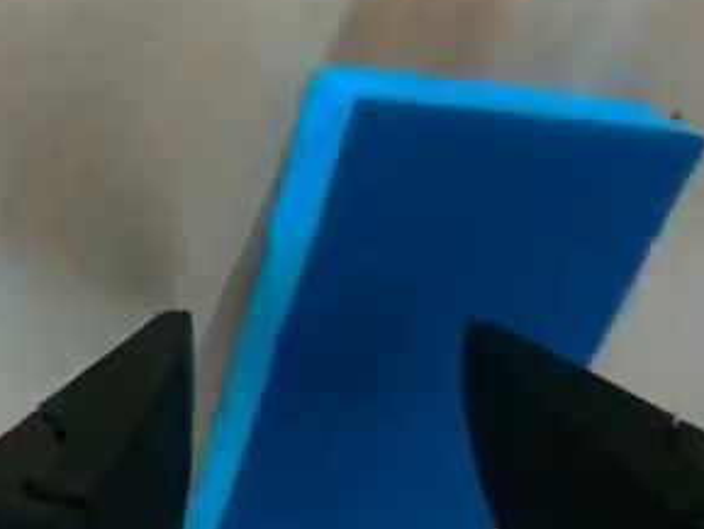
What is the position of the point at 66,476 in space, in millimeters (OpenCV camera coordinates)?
(-23, 17, 62)

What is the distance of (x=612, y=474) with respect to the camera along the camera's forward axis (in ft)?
0.240

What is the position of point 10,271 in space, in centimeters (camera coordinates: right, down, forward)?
(-4.5, 0.1, 9.9)

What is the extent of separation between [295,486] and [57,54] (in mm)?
79

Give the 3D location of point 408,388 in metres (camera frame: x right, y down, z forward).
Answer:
(0.009, 0.020, 0.130)

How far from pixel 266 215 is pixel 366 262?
16 mm

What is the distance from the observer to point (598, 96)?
5.12 inches

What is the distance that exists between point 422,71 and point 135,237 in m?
0.046

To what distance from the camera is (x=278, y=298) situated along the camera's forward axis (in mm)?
111

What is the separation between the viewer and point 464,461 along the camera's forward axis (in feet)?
0.488

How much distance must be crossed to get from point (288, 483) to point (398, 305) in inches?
1.43

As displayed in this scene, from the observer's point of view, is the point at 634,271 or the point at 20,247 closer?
the point at 20,247

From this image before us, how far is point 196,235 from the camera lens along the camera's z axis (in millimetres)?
109

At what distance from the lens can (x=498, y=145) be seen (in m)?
0.110

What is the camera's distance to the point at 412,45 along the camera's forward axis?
0.355ft

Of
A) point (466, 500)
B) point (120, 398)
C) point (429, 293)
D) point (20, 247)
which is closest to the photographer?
point (120, 398)

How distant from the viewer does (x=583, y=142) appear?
0.384 feet

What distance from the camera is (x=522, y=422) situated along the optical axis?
9.0 centimetres

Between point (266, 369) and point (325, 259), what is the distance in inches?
0.77

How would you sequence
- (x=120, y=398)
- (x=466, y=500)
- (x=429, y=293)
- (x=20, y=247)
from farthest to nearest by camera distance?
1. (x=466, y=500)
2. (x=429, y=293)
3. (x=20, y=247)
4. (x=120, y=398)

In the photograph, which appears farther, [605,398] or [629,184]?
[629,184]

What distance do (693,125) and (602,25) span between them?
1.34 inches
